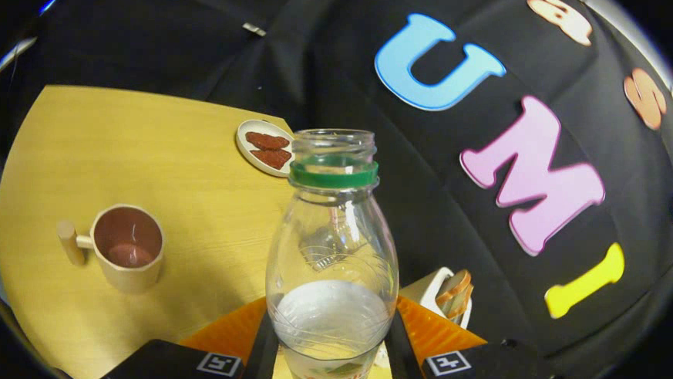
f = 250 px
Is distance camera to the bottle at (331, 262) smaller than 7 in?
yes
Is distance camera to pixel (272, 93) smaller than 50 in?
yes
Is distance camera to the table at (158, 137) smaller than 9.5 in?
no
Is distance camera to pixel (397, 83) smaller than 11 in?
no
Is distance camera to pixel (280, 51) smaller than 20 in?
no
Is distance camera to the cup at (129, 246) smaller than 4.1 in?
no
